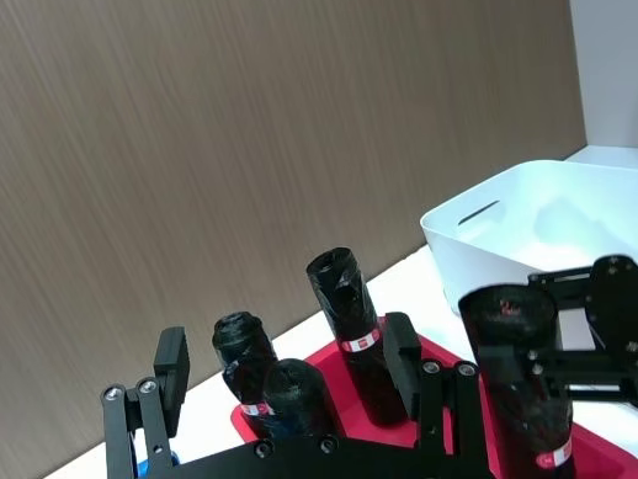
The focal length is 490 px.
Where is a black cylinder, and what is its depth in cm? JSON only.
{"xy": [297, 398], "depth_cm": 27.8}
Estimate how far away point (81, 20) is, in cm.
47.5
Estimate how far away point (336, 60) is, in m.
0.61
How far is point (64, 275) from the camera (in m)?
0.50
